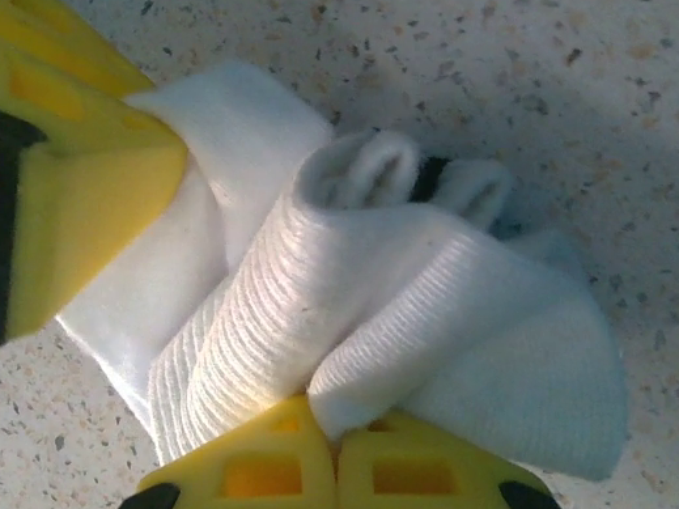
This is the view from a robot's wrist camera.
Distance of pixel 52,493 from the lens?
164mm

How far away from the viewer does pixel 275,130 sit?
93mm

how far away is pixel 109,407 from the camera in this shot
152mm

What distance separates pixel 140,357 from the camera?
105mm

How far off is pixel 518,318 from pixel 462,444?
19mm

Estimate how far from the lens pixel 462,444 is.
73mm

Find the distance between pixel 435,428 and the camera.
79mm

